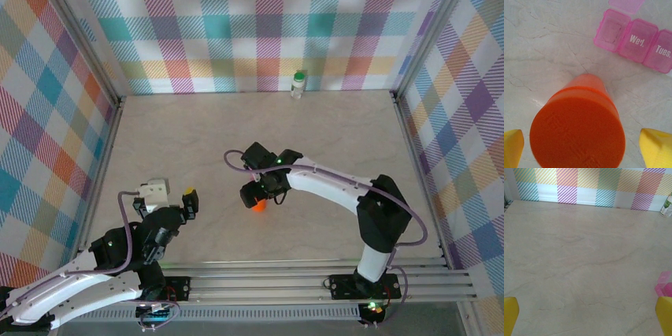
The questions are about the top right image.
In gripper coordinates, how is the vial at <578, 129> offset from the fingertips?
left 0.1 centimeters; up 2.1 centimeters; back 1.5 centimeters

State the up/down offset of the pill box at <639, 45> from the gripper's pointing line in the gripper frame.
up 4.7 centimeters

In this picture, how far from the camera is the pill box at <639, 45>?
about 13.8 centimeters

